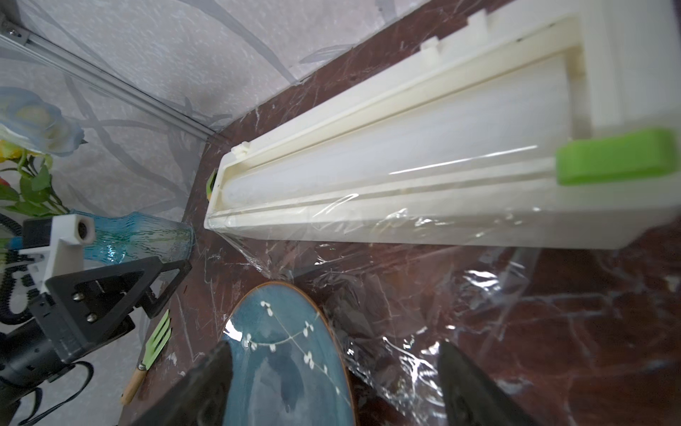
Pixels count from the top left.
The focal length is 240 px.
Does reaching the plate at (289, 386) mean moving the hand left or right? left
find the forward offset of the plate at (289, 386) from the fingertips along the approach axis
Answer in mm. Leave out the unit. 70
